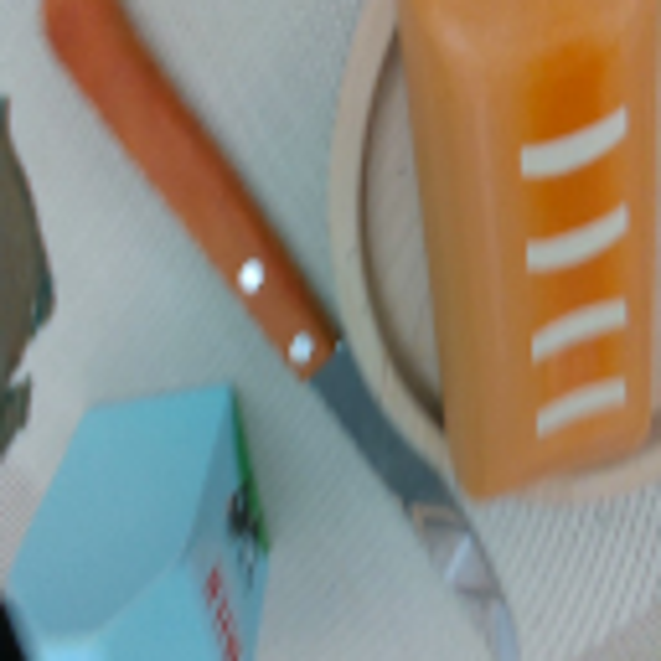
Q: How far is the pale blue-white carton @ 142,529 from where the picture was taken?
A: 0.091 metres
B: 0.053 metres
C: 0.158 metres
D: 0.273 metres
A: C: 0.158 metres
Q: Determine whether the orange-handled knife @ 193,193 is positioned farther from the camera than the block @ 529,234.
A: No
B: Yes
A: B: Yes
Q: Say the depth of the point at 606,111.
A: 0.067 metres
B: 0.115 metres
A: B: 0.115 metres
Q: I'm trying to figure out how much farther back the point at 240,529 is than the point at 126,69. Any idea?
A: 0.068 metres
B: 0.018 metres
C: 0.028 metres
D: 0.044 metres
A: C: 0.028 metres
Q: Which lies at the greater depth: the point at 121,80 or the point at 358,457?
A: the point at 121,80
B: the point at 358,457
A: B: the point at 358,457
